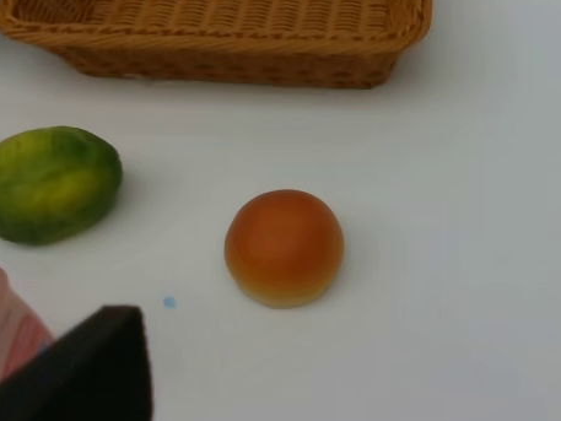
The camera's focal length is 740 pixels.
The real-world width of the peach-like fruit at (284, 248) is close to 6 centimeters.
